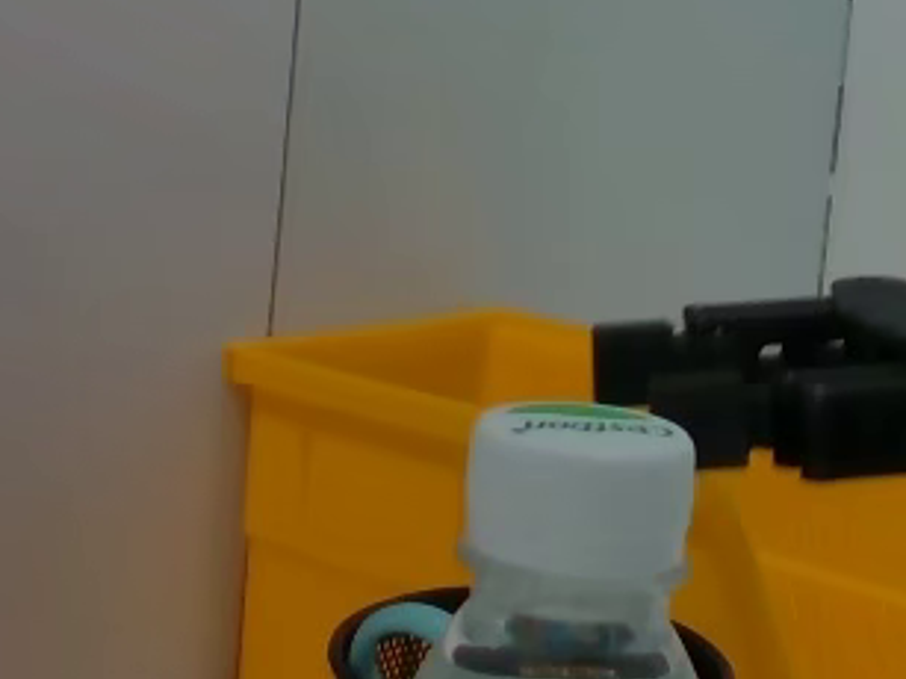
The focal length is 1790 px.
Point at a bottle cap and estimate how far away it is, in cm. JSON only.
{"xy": [576, 485], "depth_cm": 23.5}
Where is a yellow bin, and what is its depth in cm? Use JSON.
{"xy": [857, 600], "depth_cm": 57.3}
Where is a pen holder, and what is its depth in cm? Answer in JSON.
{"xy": [373, 677], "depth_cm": 36.6}
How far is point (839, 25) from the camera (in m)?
0.90
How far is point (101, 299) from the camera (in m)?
0.51
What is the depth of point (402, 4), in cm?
61.1
